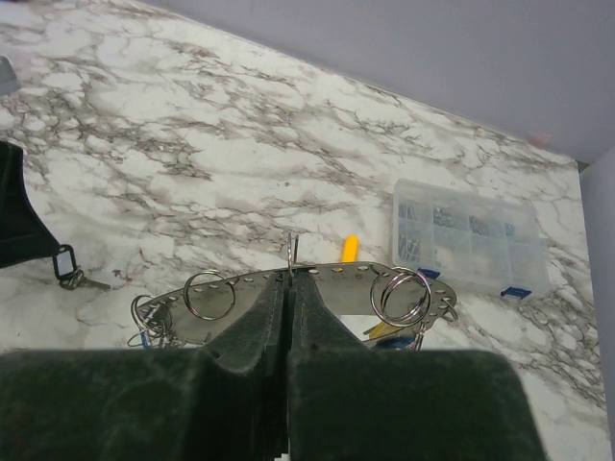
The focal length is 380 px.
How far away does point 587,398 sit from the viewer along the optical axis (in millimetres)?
441

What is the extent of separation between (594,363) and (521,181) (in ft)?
0.97

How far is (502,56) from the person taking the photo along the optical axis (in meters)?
0.59

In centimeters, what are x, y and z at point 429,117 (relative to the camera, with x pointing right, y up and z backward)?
(21.2, 20.7, -67.1)

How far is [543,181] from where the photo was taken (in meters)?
0.63

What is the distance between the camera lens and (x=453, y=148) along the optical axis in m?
0.64

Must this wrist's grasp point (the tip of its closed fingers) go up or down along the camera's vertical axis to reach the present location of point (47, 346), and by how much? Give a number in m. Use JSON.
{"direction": "down", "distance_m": 0.094}

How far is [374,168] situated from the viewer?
58.0cm

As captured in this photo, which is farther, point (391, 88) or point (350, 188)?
point (391, 88)

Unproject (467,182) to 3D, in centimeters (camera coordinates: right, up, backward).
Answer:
(25.0, 8.0, -59.8)

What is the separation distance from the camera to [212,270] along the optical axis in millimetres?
447

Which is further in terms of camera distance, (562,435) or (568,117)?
(568,117)

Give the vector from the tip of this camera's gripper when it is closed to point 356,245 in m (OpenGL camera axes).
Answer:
(0.065, 0.004, -0.335)

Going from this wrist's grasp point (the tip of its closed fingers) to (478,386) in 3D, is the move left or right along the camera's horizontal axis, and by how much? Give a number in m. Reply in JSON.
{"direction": "right", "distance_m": 0.020}

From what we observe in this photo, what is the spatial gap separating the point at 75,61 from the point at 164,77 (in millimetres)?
140

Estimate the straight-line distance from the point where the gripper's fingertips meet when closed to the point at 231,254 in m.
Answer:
0.33

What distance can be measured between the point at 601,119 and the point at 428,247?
1.392ft

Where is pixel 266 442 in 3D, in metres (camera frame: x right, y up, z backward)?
(-0.008, -0.037, -0.066)

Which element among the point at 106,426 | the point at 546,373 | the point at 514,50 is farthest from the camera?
the point at 514,50

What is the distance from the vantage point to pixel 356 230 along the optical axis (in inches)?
20.18

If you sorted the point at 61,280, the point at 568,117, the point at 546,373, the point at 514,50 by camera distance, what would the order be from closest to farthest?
the point at 61,280
the point at 546,373
the point at 514,50
the point at 568,117

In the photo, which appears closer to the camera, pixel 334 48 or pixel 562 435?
pixel 562 435

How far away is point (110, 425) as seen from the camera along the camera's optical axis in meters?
0.03

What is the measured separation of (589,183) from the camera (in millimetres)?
652

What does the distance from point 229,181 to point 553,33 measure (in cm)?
52.2

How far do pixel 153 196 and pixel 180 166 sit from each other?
60 mm

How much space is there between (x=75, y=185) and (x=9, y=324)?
0.18 meters
